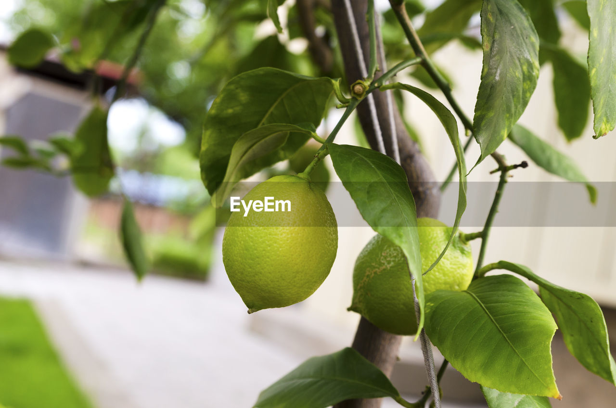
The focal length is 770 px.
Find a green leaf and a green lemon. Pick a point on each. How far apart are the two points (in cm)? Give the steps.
Green leaf: pixel (457, 149), depth ~ 39.1 cm
Green lemon: pixel (280, 245), depth ~ 41.2 cm
Gap in the image plane ~ 10.4 cm
Depth gap = 41.2 - 39.1 = 2.1 cm
Distance = sqrt(gap in the image plane**2 + depth gap**2) = sqrt(10.4**2 + 2.1**2) = 10.6 cm
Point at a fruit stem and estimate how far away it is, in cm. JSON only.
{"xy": [492, 210], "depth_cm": 48.2}
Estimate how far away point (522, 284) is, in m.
0.440
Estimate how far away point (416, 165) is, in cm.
52.3
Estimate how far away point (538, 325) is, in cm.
40.5
